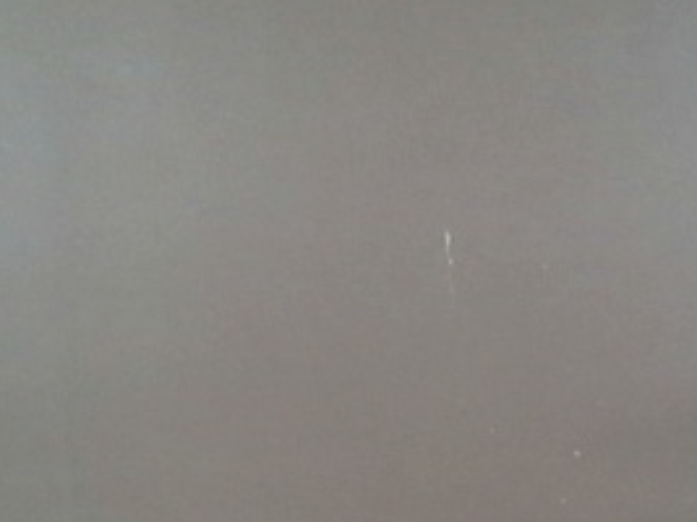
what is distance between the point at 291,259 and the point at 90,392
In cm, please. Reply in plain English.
Close to 13.0 cm.
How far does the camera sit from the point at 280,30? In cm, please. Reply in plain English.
Its depth is about 54.1 cm.
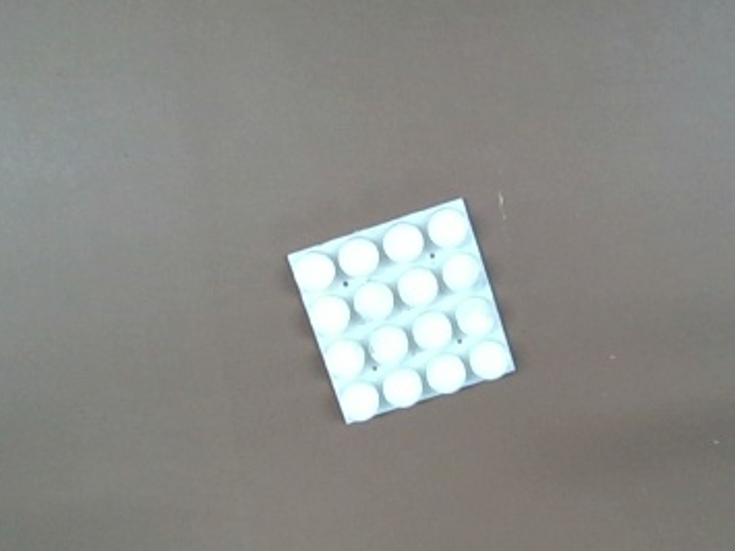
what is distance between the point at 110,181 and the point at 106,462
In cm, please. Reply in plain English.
Close to 20.2 cm.
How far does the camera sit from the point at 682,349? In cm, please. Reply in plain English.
Its depth is about 55.8 cm.
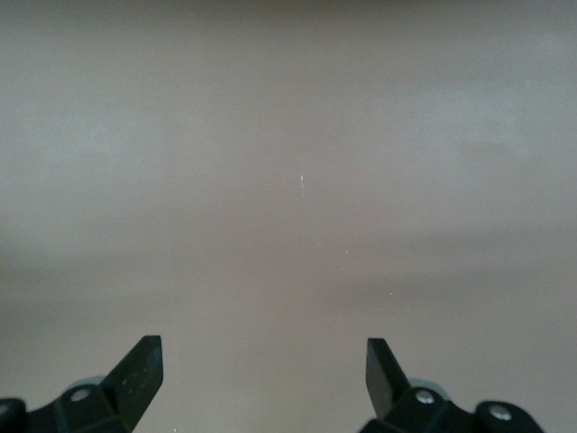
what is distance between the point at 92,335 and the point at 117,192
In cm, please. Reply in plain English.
Close to 23.4 cm.
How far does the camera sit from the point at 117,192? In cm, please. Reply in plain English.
Its depth is about 53.2 cm.
